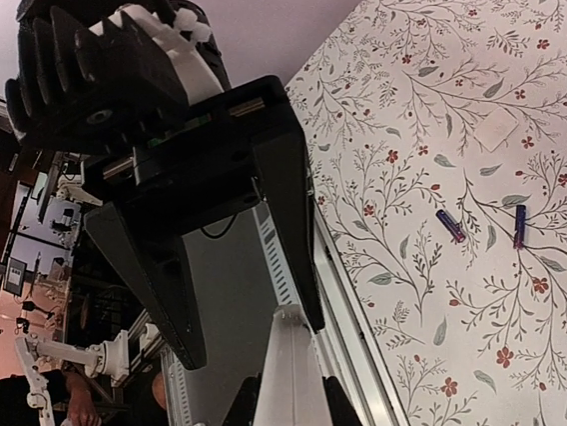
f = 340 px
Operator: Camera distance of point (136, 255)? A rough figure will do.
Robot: Around 13 cm
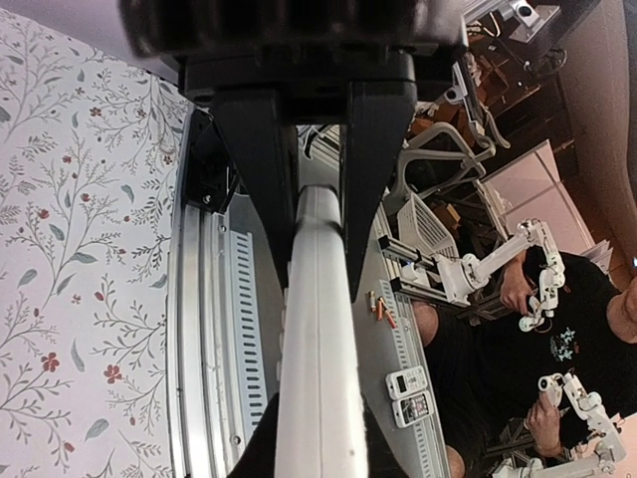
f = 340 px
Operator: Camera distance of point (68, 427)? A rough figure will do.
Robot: Around 21 cm
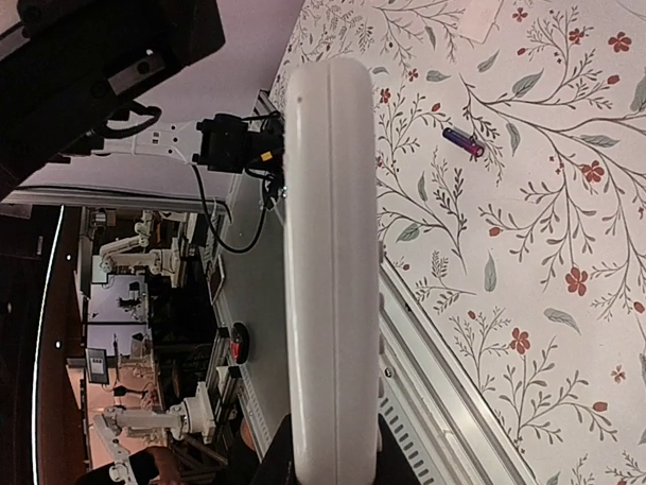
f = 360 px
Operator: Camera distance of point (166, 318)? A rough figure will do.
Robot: Around 348 cm
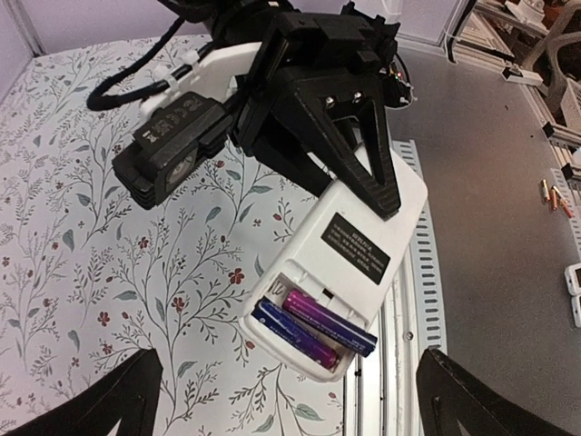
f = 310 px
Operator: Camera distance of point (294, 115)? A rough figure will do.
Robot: Around 14 cm
